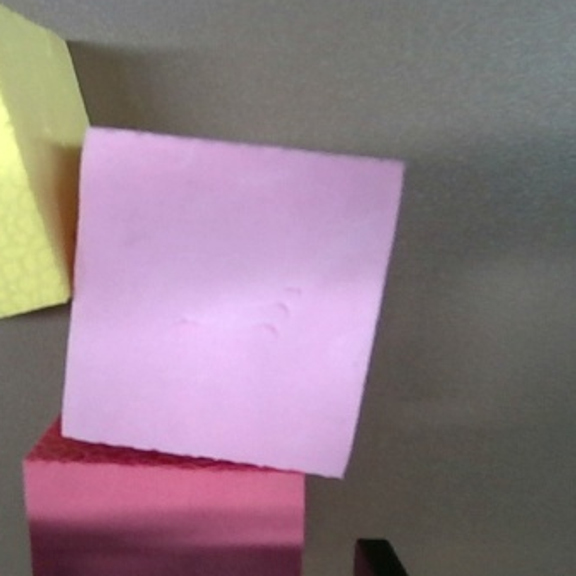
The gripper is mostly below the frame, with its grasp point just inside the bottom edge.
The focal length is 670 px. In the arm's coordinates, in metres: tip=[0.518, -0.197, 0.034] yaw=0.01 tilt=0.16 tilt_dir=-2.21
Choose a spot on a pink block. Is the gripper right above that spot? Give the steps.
Pink block: at (167, 558)
Spot straight below the gripper: (158, 572)
Error right in the image ≈ 0.005 m
Error up in the image ≈ 0.016 m
Image right, in the arm's axes = (cos(yaw), sin(yaw)) = (cos(0.01), sin(0.01)) = (1.000, 0.010)
Image up, in the arm's axes = (-sin(yaw), cos(yaw)) = (-0.010, 1.000)
Move = error right × image right + error up × image up = 0.005 × (1.000, 0.010) + 0.016 × (-0.010, 1.000) = (0.005, 0.016) m
Goal = tip + move = (0.518, -0.197) + (0.005, 0.016) = (0.523, -0.181) m
Distance to move = √(0.005² + 0.016²) = 0.017 m
Lined up (within 0.02 m)? 0.017 < 0.02, so yes
